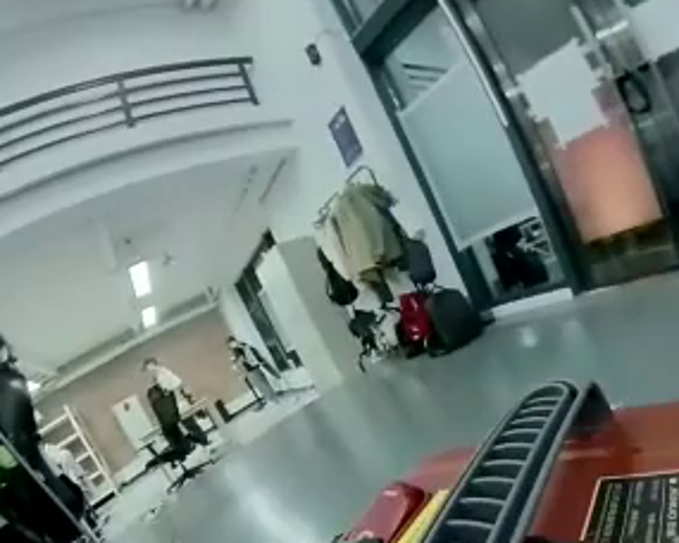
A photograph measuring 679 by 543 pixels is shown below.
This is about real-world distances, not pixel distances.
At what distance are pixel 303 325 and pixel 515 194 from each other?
8.900 feet

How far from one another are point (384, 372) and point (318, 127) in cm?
242.6

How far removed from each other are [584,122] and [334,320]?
3056 mm

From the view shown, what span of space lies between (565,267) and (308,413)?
7.637ft

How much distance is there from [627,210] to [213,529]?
2902 millimetres

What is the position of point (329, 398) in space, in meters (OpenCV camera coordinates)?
(-0.119, 1.095, 3.064)

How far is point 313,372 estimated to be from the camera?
178.69 inches

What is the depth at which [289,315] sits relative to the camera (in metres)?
4.483

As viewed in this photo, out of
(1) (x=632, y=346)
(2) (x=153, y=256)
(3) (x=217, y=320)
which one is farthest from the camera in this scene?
(3) (x=217, y=320)

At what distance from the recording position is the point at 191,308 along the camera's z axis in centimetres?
800.6

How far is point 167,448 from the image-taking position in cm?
381.8

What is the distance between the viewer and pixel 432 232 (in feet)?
10.131

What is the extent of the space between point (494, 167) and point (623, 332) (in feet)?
5.624

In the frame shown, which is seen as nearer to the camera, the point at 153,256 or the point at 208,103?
the point at 208,103

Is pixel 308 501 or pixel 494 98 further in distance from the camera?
pixel 494 98

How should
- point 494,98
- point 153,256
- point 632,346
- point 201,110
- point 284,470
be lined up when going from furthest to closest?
point 153,256
point 201,110
point 494,98
point 284,470
point 632,346

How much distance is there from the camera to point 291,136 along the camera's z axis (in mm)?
4068

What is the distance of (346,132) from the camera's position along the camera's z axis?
3312 millimetres

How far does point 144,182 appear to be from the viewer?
331.9 cm

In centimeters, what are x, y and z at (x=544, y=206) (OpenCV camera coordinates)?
(136.1, -51.6, 224.5)

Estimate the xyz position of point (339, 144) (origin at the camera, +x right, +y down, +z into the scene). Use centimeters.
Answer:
(-3.0, -117.5, 344.3)

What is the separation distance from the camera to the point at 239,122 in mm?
3763

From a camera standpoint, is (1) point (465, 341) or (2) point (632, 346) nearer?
(2) point (632, 346)
